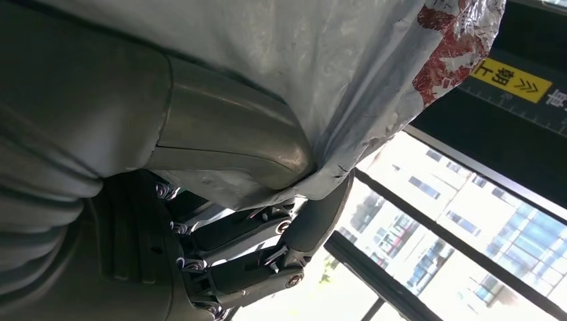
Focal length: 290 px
Estimate depth: point (506, 70). -> 25 cm
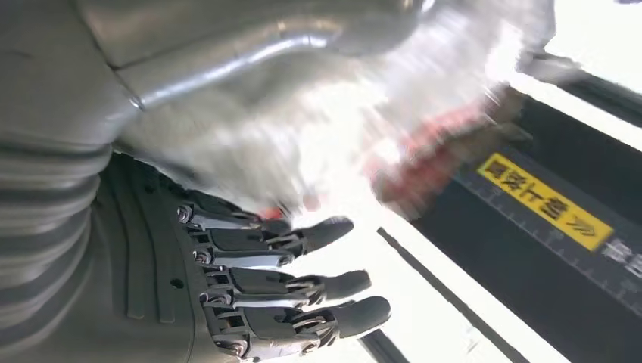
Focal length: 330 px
Estimate depth: point (608, 234). -> 21 cm
